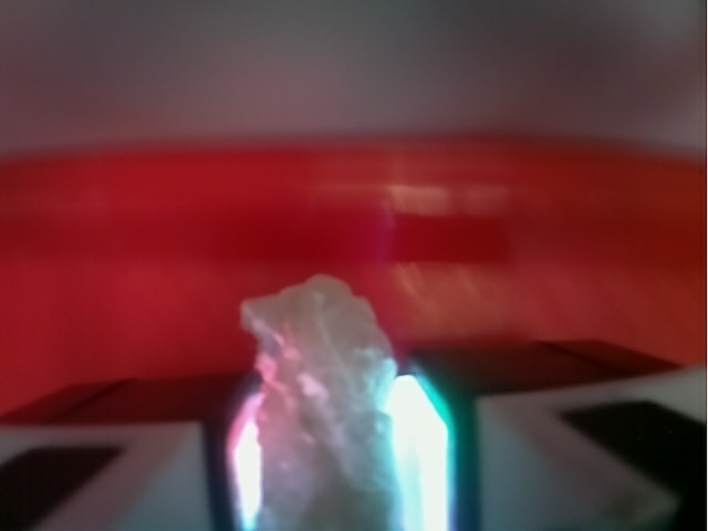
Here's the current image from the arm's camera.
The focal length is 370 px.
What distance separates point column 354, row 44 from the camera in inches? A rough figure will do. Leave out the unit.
3
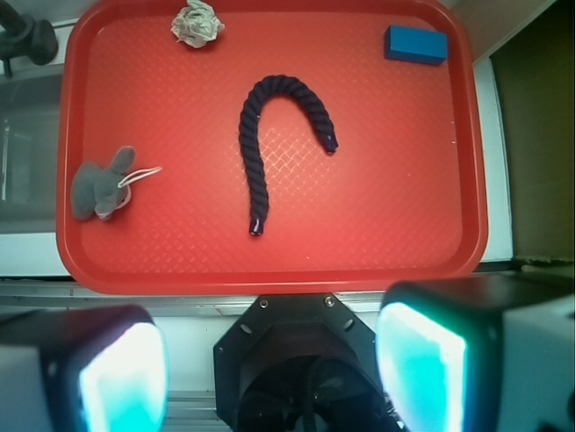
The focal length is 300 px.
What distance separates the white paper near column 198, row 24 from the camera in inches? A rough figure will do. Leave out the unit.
11
